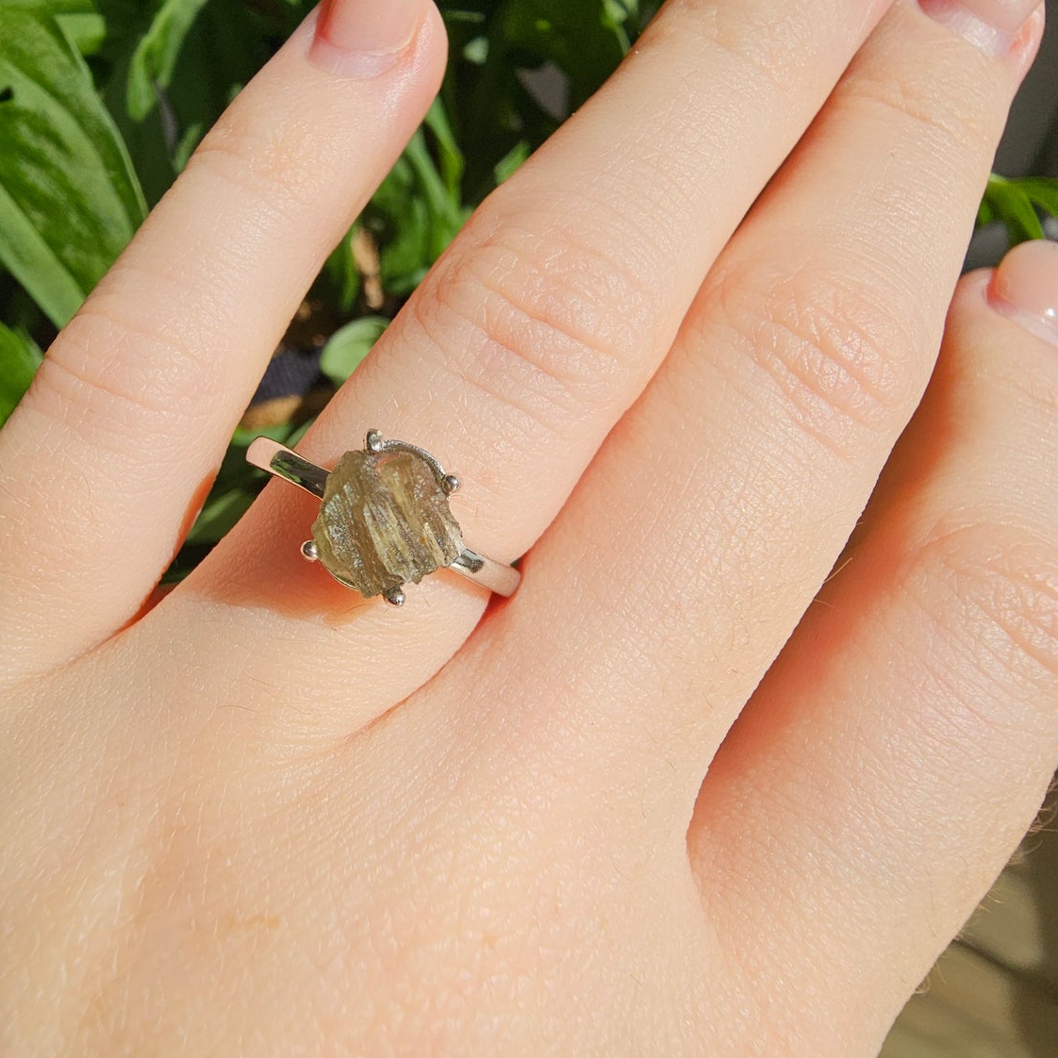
**What does the silver band seen at [316, 486] measure lengthwise?**
Approx. 0.020 m.

**Range to the ring seen at [384, 516]?**
Approx. 0.083 m.

**Distance, the ring seen at [384, 516] to the silver band seen at [316, 486]?**
Approx. 0.007 m.

